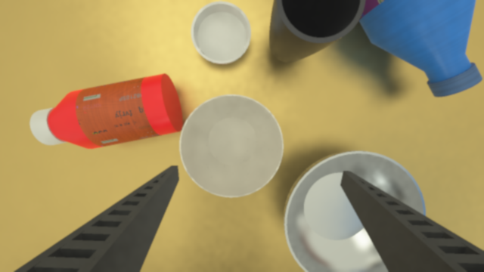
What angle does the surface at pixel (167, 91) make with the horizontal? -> 90°.
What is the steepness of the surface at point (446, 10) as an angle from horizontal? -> 33°.
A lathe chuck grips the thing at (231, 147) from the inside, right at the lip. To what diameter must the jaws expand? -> 0.080 metres.
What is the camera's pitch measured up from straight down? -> 5°.
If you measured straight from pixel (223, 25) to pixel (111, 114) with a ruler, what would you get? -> 0.124 metres.
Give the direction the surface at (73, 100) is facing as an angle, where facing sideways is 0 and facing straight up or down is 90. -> 57°.
